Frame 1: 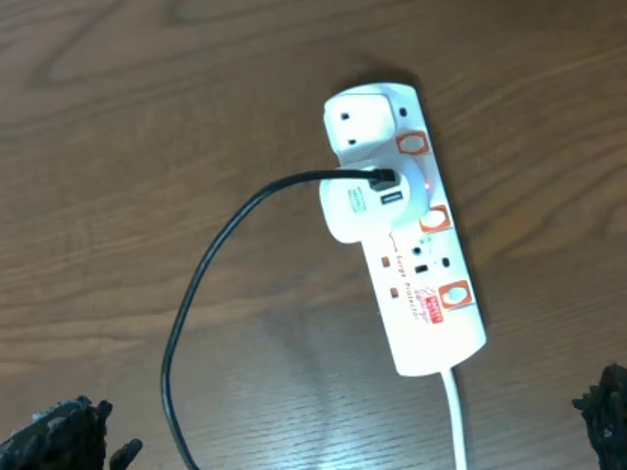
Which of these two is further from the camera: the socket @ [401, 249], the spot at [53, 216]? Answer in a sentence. For the socket @ [401, 249] versus the spot at [53, 216], the deeper object is the spot at [53, 216].
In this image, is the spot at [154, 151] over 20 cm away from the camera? yes
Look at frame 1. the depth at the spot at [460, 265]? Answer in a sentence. The camera sees the spot at [460, 265] at a depth of 33.3 cm.
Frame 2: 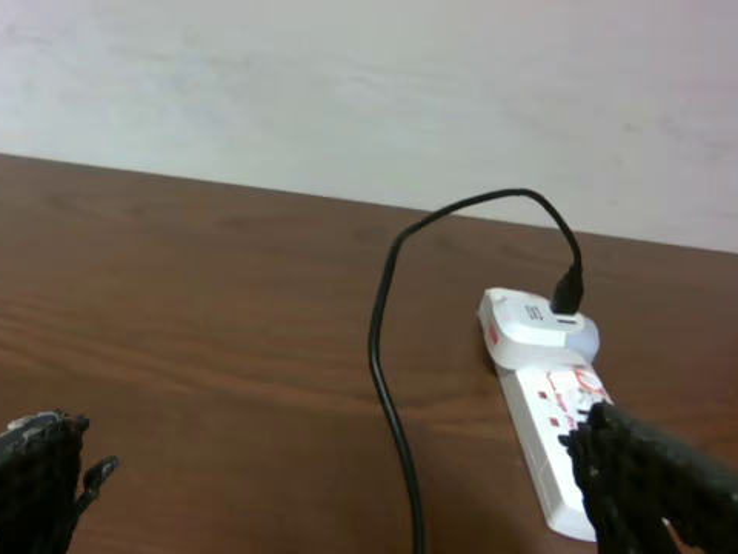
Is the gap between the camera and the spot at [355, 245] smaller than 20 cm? no
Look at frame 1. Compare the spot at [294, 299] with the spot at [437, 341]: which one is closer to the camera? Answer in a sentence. Looking at the spot at [294, 299] and the spot at [437, 341], what sits nearer the lens is the spot at [437, 341].
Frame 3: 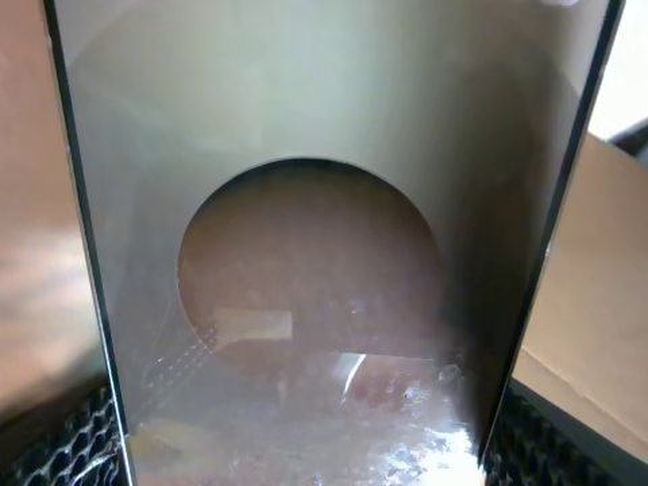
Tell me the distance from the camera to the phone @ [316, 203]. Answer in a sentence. The distance from the camera to the phone @ [316, 203] is 7.8 cm.
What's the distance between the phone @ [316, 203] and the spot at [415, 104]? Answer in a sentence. The distance from the phone @ [316, 203] to the spot at [415, 104] is 2.3 cm.
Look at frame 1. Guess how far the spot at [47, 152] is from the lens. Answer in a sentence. The range from the camera to the spot at [47, 152] is 43.2 cm.
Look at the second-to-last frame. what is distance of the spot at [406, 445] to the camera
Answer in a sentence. The estimated depth of the spot at [406, 445] from the camera is 30.8 cm.
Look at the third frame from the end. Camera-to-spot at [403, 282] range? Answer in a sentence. The spot at [403, 282] lies at roughly 33.6 cm from the camera.
